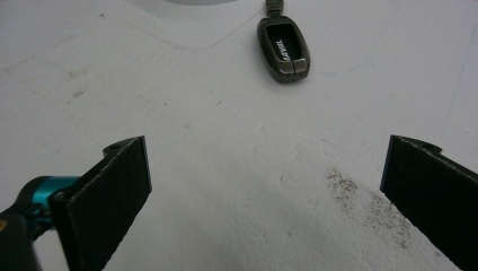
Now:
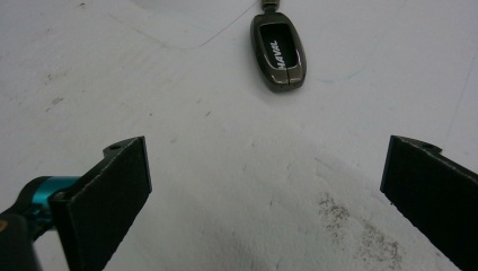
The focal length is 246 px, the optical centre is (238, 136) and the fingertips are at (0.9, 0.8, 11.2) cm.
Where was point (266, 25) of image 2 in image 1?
[271, 26]
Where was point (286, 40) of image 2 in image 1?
[291, 38]
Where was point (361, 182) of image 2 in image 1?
[366, 159]
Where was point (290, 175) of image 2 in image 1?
[298, 154]
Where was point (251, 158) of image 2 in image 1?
[261, 140]
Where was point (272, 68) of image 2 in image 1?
[278, 61]
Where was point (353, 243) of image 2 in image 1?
[362, 212]
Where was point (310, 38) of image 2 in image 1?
[313, 38]
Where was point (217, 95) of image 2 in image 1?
[227, 87]
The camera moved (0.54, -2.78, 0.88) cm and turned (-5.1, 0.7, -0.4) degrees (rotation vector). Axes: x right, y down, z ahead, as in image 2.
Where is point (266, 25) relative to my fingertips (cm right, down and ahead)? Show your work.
Same point in image 1: (271, 26)
Lens distortion: small
With the camera's turn undone = (271, 26) rotated by (5.1, -0.7, 0.4) degrees = (270, -1)
Shift in y = -1 − 25 = -26 px
Pixels from centre = -1 − 136 = -137 px
Depth = (focal length × move down − pixels from centre × move ahead) ÷ shift = (246 × (-2.78) − (-137) × 0.88) ÷ (-26) = (-683.88 − (-120.56)) ÷ (-26) = -563.32 ÷ (-26) = 21.7 cm
Right of the camera = (x − centre x) × depth ÷ focal length = (266 − 238) × 21.7 ÷ 246 = 2.5 cm
Down from the camera = (y − centre y) × depth ÷ focal length = (25 − 136) × 21.7 ÷ 246 = -9.8 cm
Offset = (right, down, depth) − fingertips = (2.5, -9.8, 21.7) − (0.9, 0.8, 11.2) = (1.6, -10.6, 10.5) cm
Between the fingers? no
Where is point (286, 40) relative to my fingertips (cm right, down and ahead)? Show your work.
Same point in image 1: (291, 38)
Lens distortion: small
With the camera's turn undone = (291, 38) rotated by (5.1, -0.7, 0.4) degrees = (291, 12)
Shift in y = 12 − 40 = -28 px
Pixels from centre = 12 − 136 = -124 px
Depth = (focal length × move down − pixels from centre × move ahead) ÷ shift = (246 × (-2.78) − (-124) × 0.88) ÷ (-28) = (-683.88 − (-109.12)) ÷ (-28) = -574.76 ÷ (-28) = 20.5 cm
Right of the camera = (x − centre x) × depth ÷ focal length = (286 − 238) × 20.5 ÷ 246 = 4.0 cm
Down from the camera = (y − centre y) × depth ÷ focal length = (40 − 136) × 20.5 ÷ 246 = -8.0 cm
Offset = (right, down, depth) − fingertips = (4.0, -8.0, 20.5) − (0.9, 0.8, 11.2) = (3.1, -8.8, 9.3) cm
Between the fingers? no
